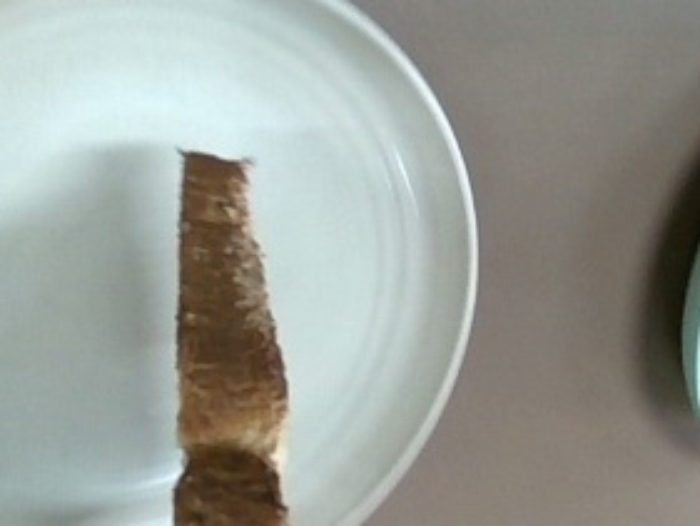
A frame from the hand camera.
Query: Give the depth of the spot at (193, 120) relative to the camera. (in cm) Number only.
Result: 25.9
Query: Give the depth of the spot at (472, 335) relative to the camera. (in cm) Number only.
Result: 34.0
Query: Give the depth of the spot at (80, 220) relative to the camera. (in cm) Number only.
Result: 25.0
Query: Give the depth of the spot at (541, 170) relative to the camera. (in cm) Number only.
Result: 32.9
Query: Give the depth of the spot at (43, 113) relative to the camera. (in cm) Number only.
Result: 23.7
